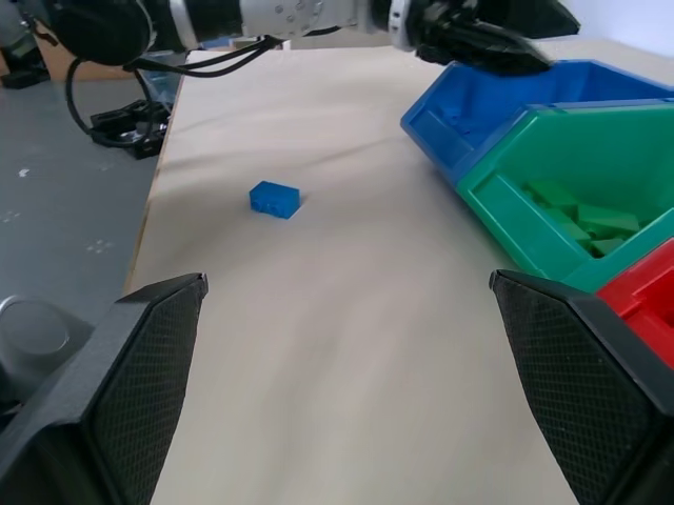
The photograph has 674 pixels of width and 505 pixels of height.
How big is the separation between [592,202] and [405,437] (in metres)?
0.229

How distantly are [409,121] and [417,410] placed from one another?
0.834ft

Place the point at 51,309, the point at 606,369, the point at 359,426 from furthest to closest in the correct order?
1. the point at 51,309
2. the point at 359,426
3. the point at 606,369

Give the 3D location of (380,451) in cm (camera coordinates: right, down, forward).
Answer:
(2.0, 8.1, 16.7)

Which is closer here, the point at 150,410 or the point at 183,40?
the point at 150,410

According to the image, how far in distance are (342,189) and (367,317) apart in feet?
0.457

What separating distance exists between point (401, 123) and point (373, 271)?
6.74 inches

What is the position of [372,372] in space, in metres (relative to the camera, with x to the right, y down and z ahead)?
(0.020, 0.058, 0.197)

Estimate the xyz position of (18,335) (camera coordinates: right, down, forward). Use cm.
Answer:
(-26.4, 7.2, 34.8)

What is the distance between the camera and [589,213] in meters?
0.246

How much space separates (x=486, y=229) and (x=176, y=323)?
251 millimetres

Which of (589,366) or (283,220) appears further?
(283,220)

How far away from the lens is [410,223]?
0.974ft

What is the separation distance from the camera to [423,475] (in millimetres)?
159

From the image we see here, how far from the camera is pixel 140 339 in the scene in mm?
67

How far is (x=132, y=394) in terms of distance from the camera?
6.3 centimetres

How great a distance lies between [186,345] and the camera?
87 mm

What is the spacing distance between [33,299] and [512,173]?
411 mm

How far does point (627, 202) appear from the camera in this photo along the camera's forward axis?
11.75 inches

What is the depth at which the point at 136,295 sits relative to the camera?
0.079 metres

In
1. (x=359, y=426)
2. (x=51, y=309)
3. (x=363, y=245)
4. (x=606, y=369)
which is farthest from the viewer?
(x=51, y=309)

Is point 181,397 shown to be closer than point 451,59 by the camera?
Yes

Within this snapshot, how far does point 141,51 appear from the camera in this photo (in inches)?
10.75
